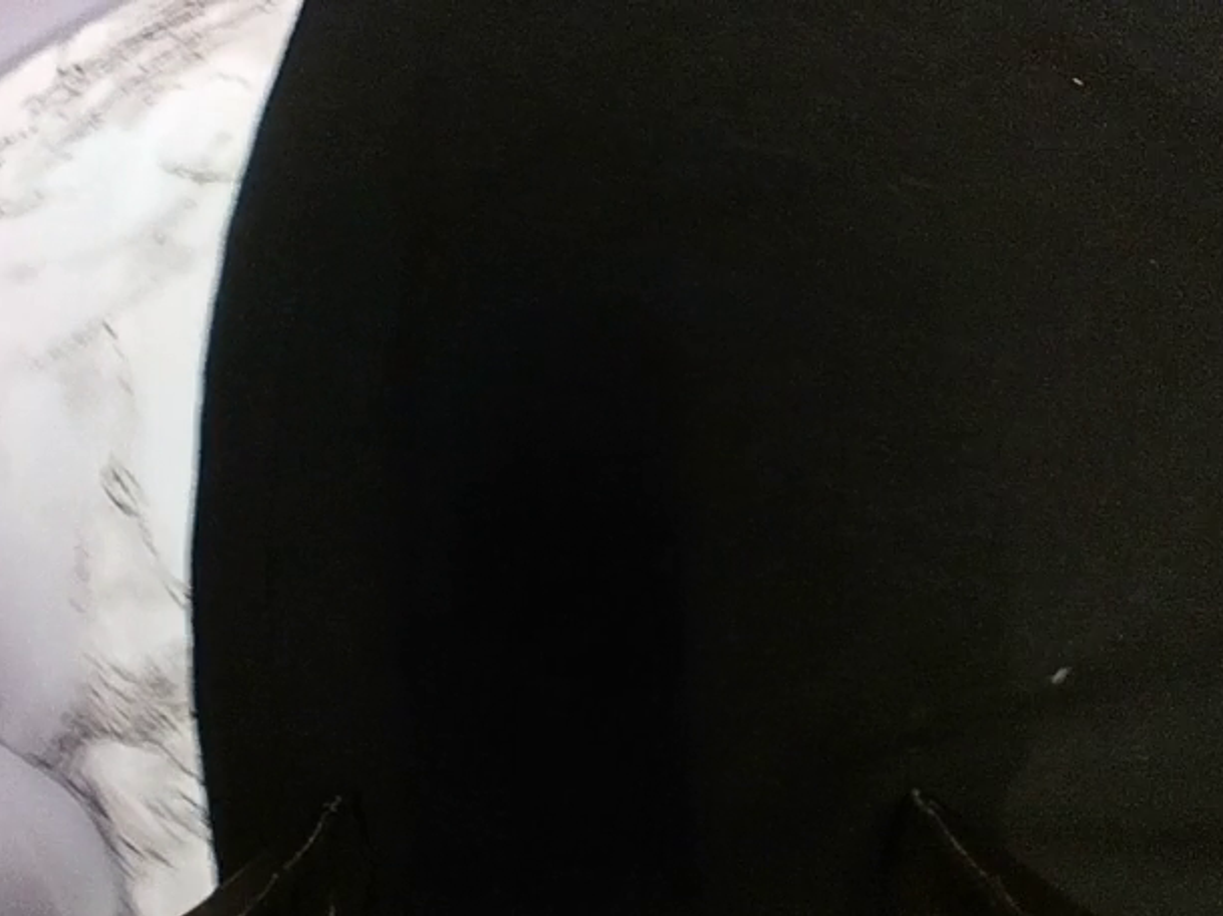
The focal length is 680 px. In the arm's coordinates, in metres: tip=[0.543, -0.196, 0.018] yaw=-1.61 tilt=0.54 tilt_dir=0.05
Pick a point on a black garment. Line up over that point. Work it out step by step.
Black garment: at (721, 390)
Going straight down, the gripper lands at: (629, 833)
Error right in the image: about 0.016 m
Error up in the image: about 0.070 m
Image right, in the arm's axes = (cos(yaw), sin(yaw)) = (cos(-1.61), sin(-1.61)) = (-0.039, -0.999)
Image up, in the arm's axes = (-sin(yaw), cos(yaw)) = (0.999, -0.039)
Move = error right * image right + error up * image up = 0.016 * (-0.039, -0.999) + 0.070 * (0.999, -0.039) = (0.069, -0.019) m
Target = tip + move = (0.543, -0.196) + (0.069, -0.019) = (0.612, -0.215) m
Length of the move = sqrt(0.069^2 + (-0.019)^2) = 0.072 m
Lined up before moving (within 0.02 m)? 0.072 >= 0.02, so no
